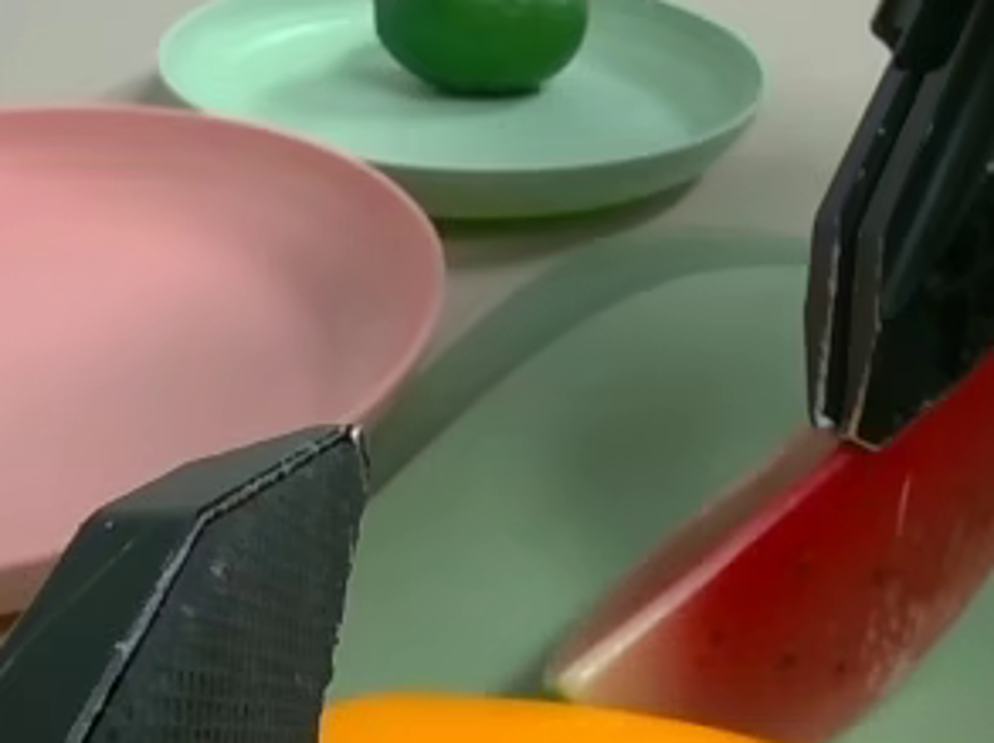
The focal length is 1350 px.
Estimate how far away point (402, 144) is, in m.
0.416
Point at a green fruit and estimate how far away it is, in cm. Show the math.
Pixel: (480, 8)
Opposite edges: (378, 15), (585, 15)
Size in pixels = 585 - 378 = 207 px
Physical size ≈ 6.8 cm
Distance = focal length * physical size / size in pixels = 1350 * 6.8 / 207 = 44.3 cm
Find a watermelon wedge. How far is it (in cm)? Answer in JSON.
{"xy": [775, 619], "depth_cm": 19.7}
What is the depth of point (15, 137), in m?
0.358
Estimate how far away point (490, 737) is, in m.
0.138
